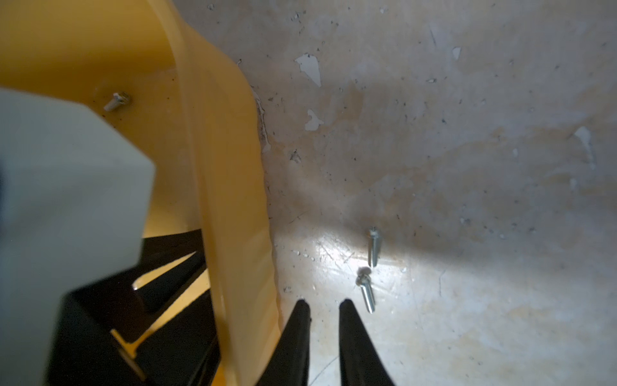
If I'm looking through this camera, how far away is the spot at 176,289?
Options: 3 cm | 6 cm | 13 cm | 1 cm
13 cm
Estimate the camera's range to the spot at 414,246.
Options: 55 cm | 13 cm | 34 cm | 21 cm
13 cm
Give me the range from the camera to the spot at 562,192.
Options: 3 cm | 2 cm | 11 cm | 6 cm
11 cm
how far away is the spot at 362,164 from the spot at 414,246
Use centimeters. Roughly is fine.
5 cm.
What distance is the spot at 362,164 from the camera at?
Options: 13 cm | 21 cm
13 cm
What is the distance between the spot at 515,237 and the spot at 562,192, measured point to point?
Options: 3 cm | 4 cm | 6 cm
3 cm
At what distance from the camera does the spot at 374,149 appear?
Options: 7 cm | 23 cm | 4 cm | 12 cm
12 cm
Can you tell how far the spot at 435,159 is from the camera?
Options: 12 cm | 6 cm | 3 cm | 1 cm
12 cm
